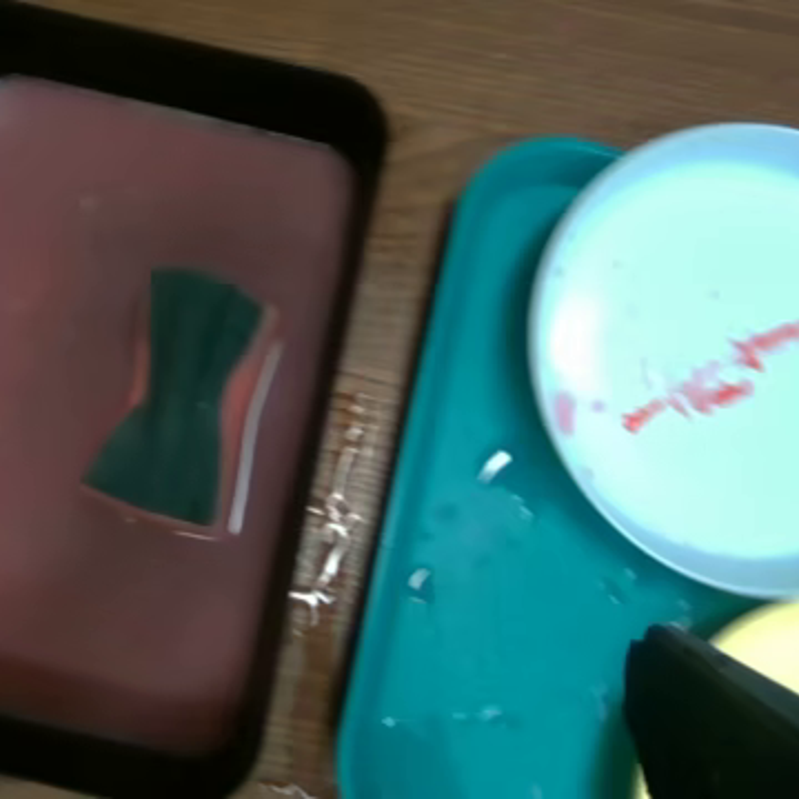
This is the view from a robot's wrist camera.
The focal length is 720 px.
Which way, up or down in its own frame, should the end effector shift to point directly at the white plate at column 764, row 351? down
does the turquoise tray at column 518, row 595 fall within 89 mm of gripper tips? nope
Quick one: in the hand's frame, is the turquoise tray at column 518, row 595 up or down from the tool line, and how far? down: 119 mm
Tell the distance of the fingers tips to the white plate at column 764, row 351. 285 mm
